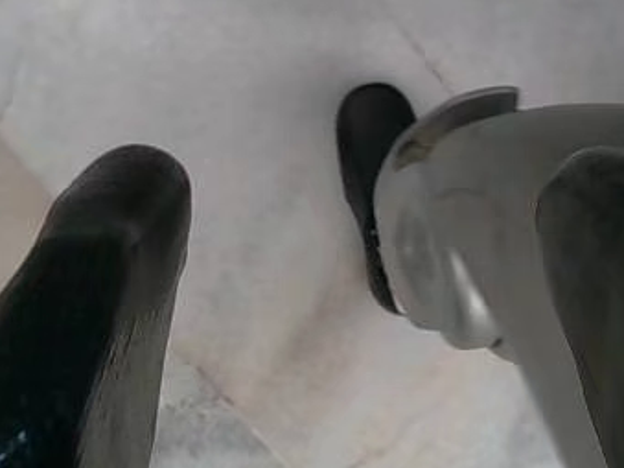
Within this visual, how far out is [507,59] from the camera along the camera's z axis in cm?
59.2

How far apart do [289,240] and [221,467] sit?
0.677ft

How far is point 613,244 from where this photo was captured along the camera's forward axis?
84mm

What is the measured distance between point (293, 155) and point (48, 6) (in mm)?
226

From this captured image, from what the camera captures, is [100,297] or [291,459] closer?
[100,297]

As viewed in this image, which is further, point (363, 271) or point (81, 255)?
point (363, 271)

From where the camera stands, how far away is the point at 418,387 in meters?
0.648

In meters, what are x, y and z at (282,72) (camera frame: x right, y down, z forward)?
(-0.023, -0.129, 0.591)

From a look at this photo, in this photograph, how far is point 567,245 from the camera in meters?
0.098

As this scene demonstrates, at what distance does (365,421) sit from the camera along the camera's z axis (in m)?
0.655

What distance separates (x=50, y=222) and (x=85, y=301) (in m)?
0.017

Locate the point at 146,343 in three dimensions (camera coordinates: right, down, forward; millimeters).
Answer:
(-17, 11, 80)

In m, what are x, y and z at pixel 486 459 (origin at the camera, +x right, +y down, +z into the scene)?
(0.150, 0.192, 0.665)

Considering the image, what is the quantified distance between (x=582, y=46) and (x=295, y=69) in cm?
23.1

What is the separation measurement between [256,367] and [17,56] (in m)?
0.319

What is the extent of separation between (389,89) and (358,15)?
0.063 meters

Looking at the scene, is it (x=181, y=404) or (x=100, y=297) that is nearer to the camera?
(x=100, y=297)

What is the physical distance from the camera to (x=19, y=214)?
0.610m

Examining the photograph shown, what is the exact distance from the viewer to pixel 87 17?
0.576 m

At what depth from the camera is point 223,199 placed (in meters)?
0.613

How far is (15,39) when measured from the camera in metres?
0.579
